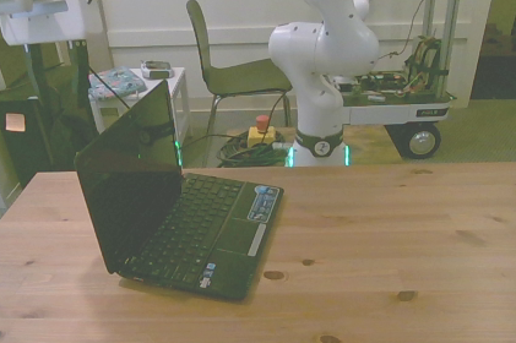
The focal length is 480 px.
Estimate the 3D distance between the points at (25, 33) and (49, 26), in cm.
6.4
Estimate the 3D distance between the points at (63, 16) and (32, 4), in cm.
7.3
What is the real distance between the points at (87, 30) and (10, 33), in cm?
17.6
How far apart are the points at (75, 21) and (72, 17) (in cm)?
0.7
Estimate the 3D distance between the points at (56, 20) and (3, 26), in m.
0.135
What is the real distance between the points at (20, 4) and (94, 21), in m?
0.145
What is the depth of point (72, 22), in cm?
68.5
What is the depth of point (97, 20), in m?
0.696
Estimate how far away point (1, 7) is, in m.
0.756
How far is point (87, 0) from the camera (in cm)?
68.2
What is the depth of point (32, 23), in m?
0.733
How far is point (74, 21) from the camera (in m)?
0.683
